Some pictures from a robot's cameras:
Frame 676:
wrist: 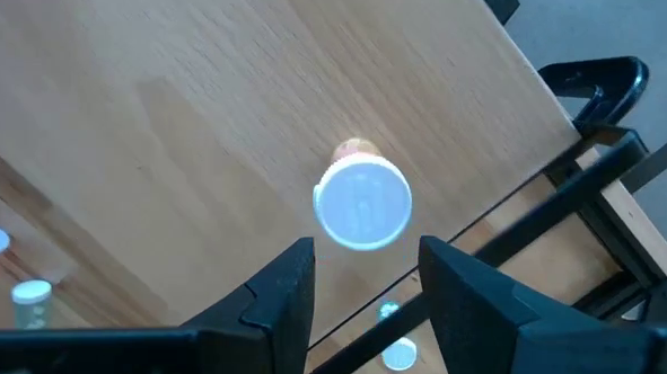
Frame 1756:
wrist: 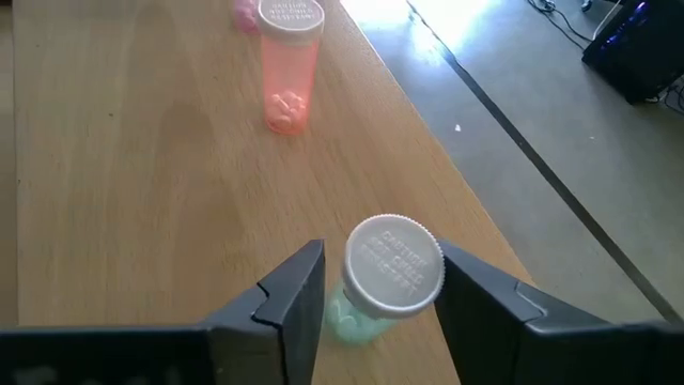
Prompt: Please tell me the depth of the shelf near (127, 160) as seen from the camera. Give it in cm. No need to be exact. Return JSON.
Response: {"value_cm": 16}

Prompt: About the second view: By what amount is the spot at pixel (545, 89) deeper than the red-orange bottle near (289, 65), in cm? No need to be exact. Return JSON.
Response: {"value_cm": 182}

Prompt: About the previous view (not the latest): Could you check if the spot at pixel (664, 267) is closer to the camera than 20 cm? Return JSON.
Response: {"value": false}

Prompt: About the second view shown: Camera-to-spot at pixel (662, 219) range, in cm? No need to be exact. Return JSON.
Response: {"value_cm": 161}

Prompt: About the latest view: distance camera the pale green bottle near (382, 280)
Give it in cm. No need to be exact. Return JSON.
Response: {"value_cm": 8}

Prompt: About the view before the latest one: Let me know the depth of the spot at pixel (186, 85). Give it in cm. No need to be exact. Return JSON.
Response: {"value_cm": 15}

